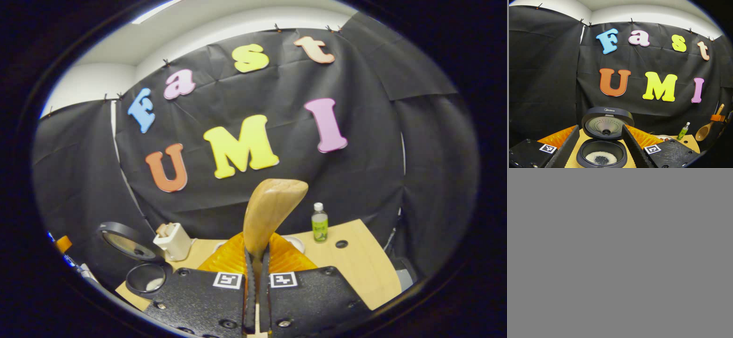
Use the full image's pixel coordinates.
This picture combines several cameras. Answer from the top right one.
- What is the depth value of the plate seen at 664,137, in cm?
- 58.1 cm
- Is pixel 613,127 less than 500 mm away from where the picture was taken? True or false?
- true
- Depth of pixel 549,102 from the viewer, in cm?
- 64.3 cm
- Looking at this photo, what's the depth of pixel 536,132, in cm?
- 47.6 cm
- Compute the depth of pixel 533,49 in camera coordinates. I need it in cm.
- 44.8 cm
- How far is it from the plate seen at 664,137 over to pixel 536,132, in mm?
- 1172 mm
